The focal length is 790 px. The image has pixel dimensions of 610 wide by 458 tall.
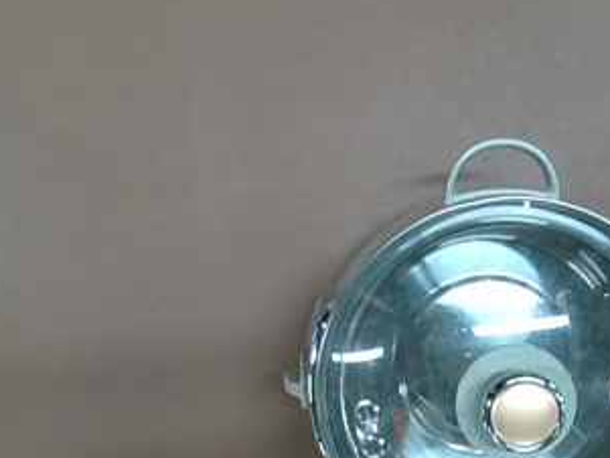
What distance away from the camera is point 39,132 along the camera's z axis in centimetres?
63.0

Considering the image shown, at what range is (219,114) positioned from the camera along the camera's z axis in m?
0.62

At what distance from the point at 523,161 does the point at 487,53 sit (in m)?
0.09

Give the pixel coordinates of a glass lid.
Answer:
[509,396]

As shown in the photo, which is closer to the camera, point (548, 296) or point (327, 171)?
point (548, 296)

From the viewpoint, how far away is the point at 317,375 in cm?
49.8

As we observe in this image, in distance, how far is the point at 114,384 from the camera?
2.051ft

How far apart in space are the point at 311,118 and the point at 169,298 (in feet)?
0.58

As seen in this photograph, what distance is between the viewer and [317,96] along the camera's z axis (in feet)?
2.01

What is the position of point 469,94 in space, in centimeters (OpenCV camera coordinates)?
(12.5, -10.2, 60.1)

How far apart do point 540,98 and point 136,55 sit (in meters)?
0.31

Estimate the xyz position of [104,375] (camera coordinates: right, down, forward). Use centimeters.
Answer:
(-15.7, 11.7, 62.6)

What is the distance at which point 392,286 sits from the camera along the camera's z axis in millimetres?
536

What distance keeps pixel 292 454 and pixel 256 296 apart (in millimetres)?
129

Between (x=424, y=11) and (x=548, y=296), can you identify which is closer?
(x=548, y=296)

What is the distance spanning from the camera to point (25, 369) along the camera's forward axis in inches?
24.87

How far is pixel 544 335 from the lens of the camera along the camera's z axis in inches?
21.85
